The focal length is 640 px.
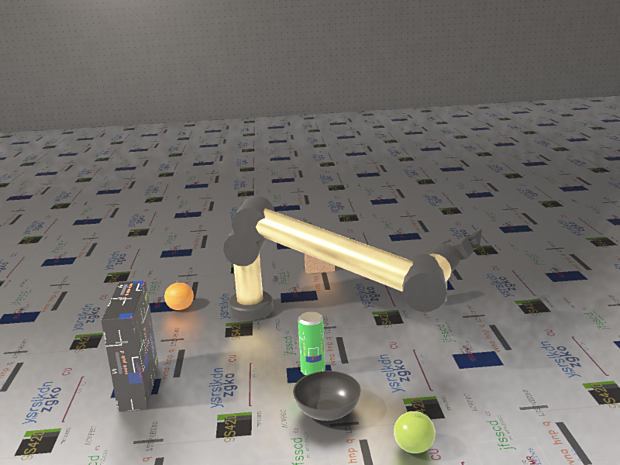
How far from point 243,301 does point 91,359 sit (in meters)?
0.386

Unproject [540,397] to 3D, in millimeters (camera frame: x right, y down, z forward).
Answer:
(460, 330, 1282)

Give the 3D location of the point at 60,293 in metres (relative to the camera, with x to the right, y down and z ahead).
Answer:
(-0.710, 0.173, 1.832)

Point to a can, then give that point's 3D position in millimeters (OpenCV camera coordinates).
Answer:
[311, 342], at (4, 232, 1352)

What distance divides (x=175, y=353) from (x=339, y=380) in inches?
16.49

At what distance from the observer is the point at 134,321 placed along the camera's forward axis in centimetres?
124.8

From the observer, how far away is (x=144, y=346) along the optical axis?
4.343 feet

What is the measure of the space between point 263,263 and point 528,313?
782mm

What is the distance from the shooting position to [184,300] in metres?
1.671

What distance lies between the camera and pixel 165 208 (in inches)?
98.27

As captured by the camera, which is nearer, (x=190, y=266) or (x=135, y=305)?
(x=135, y=305)

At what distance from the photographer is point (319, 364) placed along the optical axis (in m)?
1.376

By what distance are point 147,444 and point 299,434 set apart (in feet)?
0.936

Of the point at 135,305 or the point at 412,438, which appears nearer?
the point at 412,438

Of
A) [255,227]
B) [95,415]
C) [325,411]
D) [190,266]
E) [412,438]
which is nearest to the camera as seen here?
[412,438]

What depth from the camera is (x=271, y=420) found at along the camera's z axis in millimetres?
1254

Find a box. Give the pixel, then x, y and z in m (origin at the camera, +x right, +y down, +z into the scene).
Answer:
(130,345), at (-0.349, 0.219, 1.249)

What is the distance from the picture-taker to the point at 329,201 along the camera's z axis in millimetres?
2493

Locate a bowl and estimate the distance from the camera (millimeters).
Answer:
(326, 394), 1311 millimeters

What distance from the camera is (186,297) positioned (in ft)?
5.494
